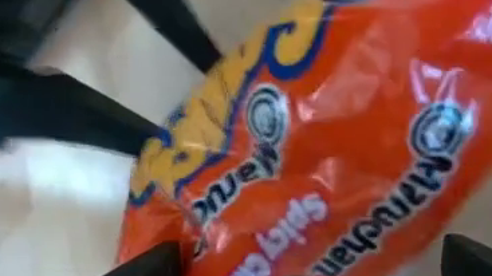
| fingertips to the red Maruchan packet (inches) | 1.3 |
